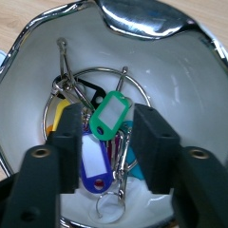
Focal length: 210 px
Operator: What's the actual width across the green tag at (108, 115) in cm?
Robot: 2.2 centimeters.
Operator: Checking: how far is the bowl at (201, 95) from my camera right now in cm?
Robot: 10.0 centimeters.
